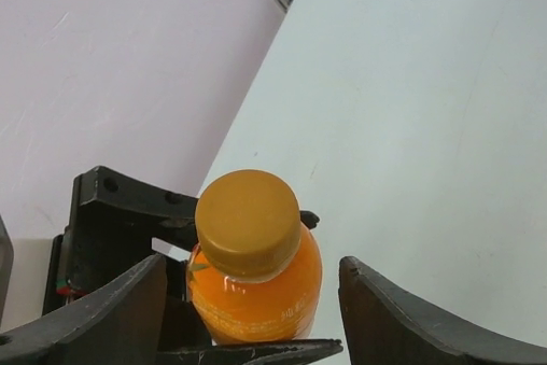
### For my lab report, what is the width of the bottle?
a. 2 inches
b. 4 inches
a

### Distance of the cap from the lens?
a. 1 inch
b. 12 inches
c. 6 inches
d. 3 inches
c

